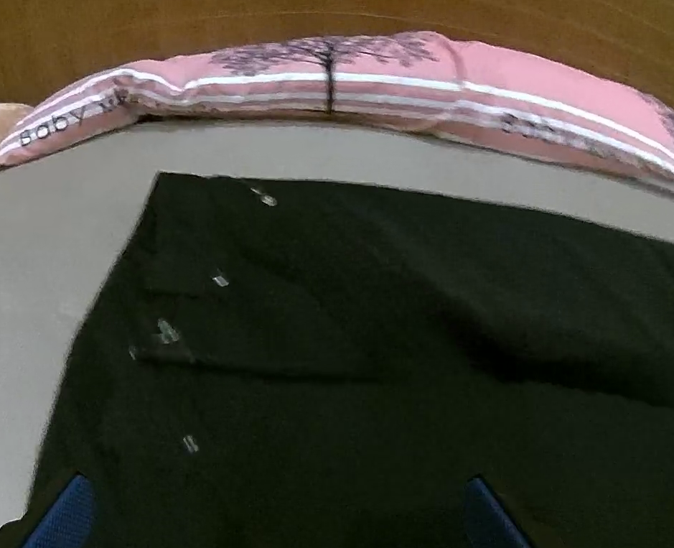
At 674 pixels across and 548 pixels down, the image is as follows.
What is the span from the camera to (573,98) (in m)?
0.45

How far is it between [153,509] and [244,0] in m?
0.64

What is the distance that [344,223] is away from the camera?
33.8cm

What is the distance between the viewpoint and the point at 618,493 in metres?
0.19

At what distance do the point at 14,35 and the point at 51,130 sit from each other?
1.162ft

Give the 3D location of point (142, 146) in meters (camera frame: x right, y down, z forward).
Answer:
(-0.209, -0.149, 0.446)

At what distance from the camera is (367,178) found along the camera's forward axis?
0.41 m

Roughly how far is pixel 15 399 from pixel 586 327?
38.0 cm

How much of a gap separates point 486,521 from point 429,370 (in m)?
0.15

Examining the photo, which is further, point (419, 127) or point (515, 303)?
point (419, 127)

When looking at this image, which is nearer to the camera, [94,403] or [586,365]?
[94,403]

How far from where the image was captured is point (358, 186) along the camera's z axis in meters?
0.38

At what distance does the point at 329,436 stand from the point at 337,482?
0.081 ft

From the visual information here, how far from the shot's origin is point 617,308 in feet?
1.00

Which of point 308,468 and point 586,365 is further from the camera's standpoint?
point 586,365

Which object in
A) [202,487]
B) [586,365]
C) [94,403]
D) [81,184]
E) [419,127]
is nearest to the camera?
[202,487]

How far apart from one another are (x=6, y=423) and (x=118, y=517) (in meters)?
0.11

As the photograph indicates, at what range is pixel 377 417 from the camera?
0.22m

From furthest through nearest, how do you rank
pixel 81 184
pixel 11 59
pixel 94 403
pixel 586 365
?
pixel 11 59 > pixel 81 184 > pixel 586 365 > pixel 94 403

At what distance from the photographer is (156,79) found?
17.25 inches

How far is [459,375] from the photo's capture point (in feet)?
0.79

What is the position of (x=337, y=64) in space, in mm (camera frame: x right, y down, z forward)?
(6, -229, 447)

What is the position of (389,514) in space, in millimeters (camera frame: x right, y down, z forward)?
(27, 108, 180)
